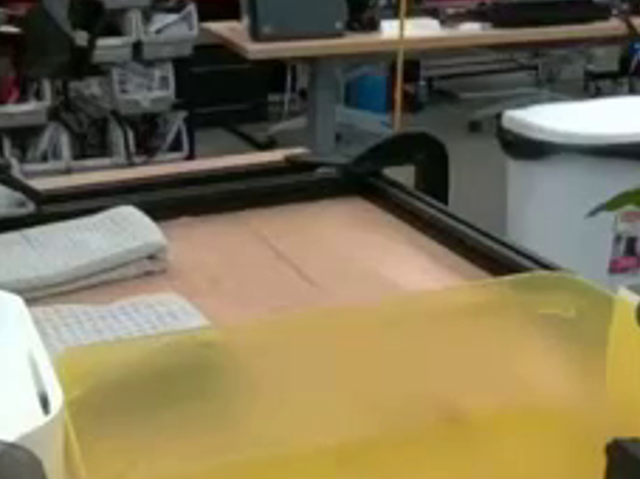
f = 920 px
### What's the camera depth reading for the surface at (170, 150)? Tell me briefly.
Somewhere near 2.44 m.

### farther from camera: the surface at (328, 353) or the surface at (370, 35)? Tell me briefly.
Probably the surface at (370, 35).

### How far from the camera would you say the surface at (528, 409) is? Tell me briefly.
It's 0.46 m away.

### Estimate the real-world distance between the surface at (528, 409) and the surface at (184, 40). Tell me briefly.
Roughly 2.00 m in a straight line.

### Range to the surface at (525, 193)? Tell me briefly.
2.24 m from the camera.

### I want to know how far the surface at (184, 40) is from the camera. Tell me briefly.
Looks like 2.31 m.

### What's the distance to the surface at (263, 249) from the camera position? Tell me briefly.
Depth: 0.68 m.

